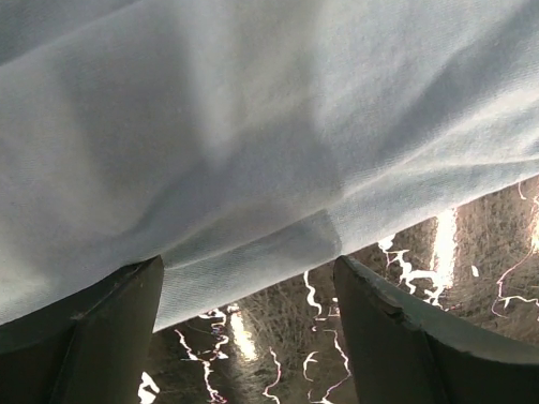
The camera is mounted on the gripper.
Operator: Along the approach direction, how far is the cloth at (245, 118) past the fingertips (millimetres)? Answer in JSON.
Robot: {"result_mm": 18}
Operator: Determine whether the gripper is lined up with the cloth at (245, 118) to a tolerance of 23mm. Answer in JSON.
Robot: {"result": false}
